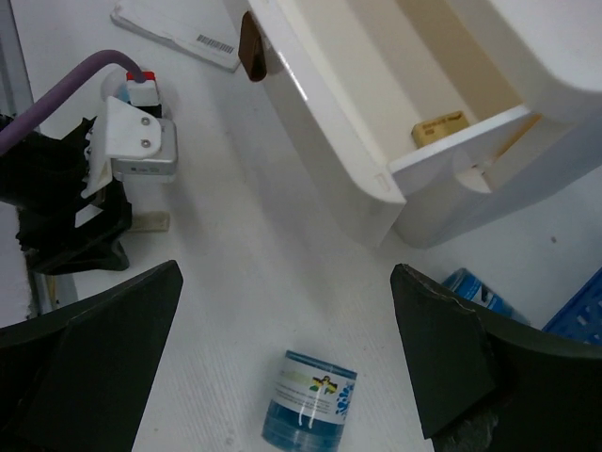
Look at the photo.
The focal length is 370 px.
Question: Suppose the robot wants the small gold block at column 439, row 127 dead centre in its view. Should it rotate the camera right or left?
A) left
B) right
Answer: B) right

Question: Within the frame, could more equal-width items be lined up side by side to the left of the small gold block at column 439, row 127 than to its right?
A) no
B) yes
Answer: B) yes

